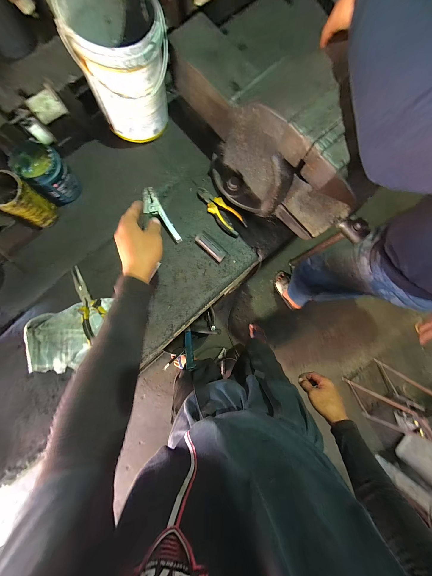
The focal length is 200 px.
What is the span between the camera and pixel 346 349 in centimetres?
140.1

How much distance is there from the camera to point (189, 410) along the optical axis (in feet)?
1.51

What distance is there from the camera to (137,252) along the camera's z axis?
33.1 cm

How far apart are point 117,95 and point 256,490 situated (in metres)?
0.71

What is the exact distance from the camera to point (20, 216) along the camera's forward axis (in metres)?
0.44

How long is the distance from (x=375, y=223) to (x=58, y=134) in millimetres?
863

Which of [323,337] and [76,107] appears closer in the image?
[76,107]

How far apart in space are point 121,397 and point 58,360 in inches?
12.17

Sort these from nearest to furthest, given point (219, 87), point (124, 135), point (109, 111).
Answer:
point (219, 87)
point (109, 111)
point (124, 135)

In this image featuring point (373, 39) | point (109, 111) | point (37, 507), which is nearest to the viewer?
point (37, 507)

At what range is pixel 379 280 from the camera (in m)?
0.58

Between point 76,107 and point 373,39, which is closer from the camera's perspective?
point 373,39

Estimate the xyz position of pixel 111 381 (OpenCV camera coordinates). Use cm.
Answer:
(-14.2, 12.7, 27.6)

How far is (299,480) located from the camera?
0.26 meters

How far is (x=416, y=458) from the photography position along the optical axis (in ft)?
4.11

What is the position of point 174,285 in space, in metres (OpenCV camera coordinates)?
(-0.106, -0.006, 0.522)

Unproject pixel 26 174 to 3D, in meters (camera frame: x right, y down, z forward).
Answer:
(-0.435, -0.262, 0.468)

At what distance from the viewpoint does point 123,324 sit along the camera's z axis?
311 mm

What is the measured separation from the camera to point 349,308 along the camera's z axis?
137.5cm

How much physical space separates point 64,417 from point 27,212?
1.442ft

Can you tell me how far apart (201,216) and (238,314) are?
0.93 m

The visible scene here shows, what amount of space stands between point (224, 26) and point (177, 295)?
0.82 m

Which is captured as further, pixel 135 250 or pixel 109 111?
pixel 109 111
